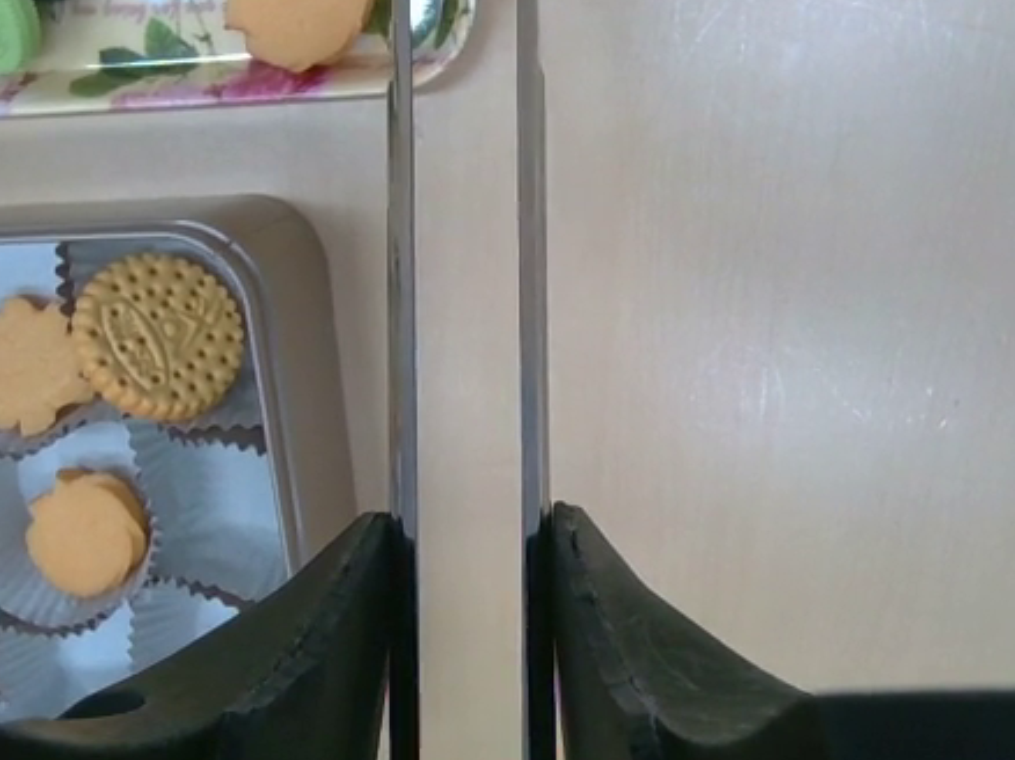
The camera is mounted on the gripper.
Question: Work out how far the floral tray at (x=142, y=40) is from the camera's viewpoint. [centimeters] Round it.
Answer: Approximately 26 cm

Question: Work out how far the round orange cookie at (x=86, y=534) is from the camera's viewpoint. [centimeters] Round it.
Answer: Approximately 30 cm

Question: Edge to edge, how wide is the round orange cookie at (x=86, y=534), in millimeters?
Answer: Approximately 39 mm

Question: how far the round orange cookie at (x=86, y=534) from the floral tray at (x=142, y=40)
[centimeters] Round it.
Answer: Approximately 15 cm

